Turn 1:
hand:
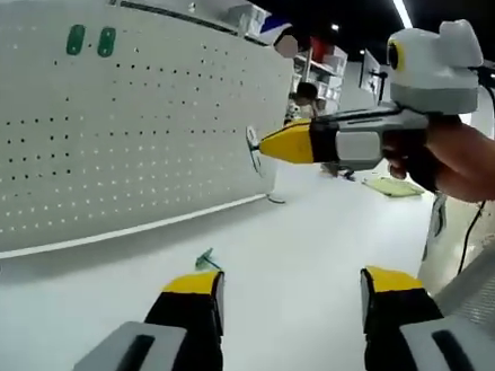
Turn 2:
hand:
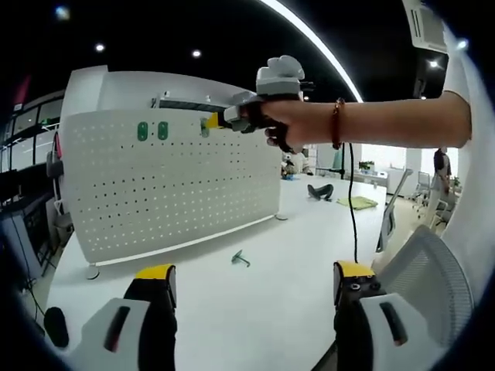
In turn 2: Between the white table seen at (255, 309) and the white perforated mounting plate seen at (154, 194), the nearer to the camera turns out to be the white table.
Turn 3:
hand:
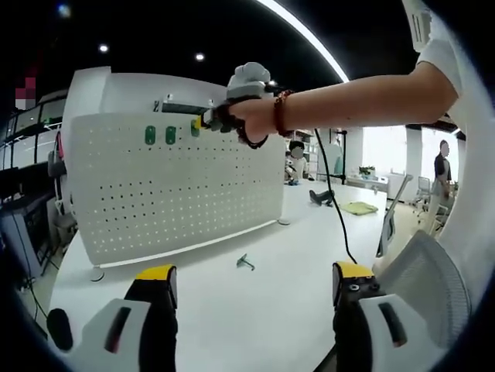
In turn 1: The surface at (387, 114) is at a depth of 16.3 cm.
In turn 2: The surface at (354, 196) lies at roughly 93.6 cm from the camera.
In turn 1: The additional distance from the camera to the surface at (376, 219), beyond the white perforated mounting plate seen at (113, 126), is 24.1 cm.
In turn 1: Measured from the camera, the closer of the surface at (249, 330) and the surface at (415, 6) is the surface at (249, 330).
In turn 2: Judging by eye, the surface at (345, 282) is 7.3 cm from the camera.
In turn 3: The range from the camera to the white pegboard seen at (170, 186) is 37.1 cm.
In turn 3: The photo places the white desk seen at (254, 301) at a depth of 25.9 cm.
